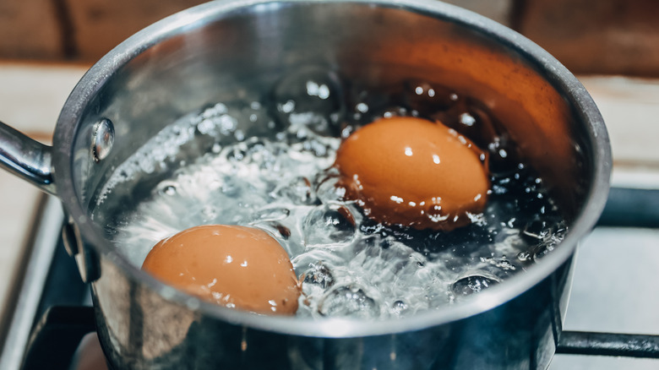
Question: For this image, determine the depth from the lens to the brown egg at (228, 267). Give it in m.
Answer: 0.305 metres.

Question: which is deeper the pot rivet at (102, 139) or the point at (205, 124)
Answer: Looks like the point at (205, 124).

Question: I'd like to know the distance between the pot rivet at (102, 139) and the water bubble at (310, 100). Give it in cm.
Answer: It's about 10.0 centimetres.

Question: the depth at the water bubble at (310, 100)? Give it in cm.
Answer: Roughly 40.8 centimetres from the viewpoint.

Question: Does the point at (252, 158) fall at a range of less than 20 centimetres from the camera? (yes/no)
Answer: no

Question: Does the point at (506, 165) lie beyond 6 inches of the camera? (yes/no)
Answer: yes

